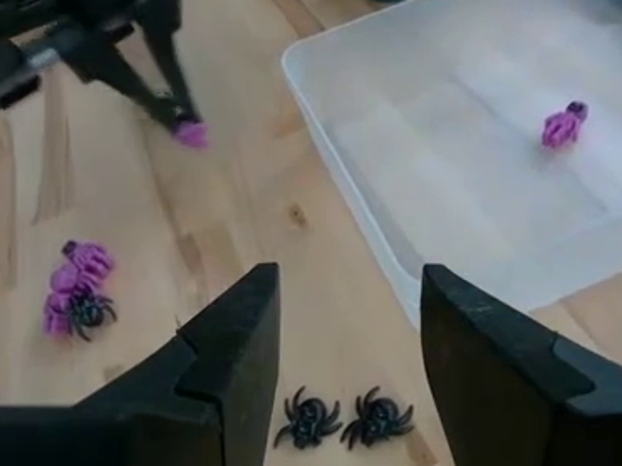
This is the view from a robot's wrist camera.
Relative to the surface at column 178, row 366, the surface at column 232, row 253 is further back by 9.7 inches.
As far as I can tell, the surface at column 61, row 332 is 11.8 inches from the camera.
The picture puts the surface at column 388, row 289 at a depth of 11.0 inches.
The range from the camera to the surface at column 165, row 74 is 12.9 inches.
The camera is separated from the surface at column 195, row 274 by 12.2 inches.
The distance between the camera and the surface at column 470, row 84 comes out to 14.2 inches.
